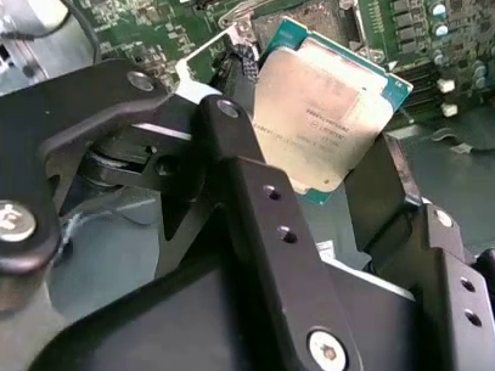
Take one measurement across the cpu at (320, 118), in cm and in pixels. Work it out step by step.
Physical size ≈ 4.3 cm
Endpoints: (256, 82), (370, 146)
Apparent size = sqrt((370 - 256)^2 + (146 - 82)^2) = 131 px
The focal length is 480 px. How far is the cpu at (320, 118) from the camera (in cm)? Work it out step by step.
Distance = focal length * physical size / apparent size = 480 * 4.3 / 131 = 15.8 cm
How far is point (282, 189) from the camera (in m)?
0.093
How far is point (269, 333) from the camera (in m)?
0.065
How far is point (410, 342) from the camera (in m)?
0.084
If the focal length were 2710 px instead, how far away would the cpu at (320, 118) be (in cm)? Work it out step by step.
Distance = focal length * physical size / apparent size = 2710 * 4.3 / 131 = 89.0 cm
